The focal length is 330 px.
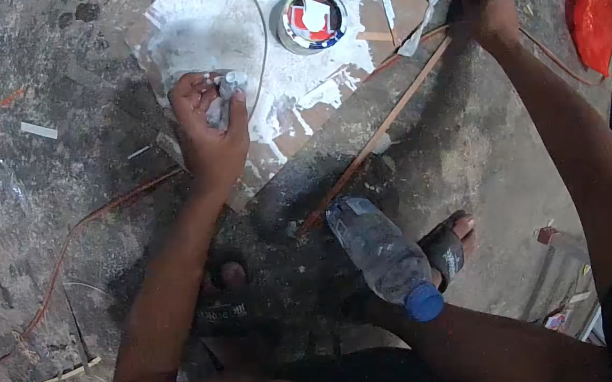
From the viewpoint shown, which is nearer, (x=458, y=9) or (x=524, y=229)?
(x=458, y=9)

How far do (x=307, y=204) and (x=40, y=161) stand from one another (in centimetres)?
40.5

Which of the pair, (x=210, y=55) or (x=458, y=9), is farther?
(x=458, y=9)

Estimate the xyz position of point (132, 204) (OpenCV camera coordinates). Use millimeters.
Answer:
(-242, 22, 414)

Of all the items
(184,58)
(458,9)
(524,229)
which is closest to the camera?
(184,58)

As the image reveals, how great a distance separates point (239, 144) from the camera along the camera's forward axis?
0.357 meters

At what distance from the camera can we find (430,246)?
52.4cm

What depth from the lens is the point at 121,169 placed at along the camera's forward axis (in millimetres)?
394

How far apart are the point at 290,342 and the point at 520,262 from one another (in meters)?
0.572

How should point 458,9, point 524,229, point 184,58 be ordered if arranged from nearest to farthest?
point 184,58, point 458,9, point 524,229

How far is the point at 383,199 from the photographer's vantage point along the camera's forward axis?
0.497m

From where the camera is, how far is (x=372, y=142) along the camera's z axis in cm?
46.9

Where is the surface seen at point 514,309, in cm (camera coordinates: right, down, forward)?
(57.5, 34.2, 73.3)

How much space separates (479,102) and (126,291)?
0.663 meters

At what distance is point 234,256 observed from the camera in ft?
1.537

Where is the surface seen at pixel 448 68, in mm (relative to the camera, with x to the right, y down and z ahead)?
(229, -190, 460)

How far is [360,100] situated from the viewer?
1.445 feet

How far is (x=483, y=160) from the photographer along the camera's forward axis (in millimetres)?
535

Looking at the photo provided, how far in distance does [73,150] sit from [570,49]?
0.982 m

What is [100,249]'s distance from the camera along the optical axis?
41.9 centimetres

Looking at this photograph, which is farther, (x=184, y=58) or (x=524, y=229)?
(x=524, y=229)

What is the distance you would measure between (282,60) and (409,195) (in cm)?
28.7

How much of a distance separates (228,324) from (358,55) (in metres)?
0.459
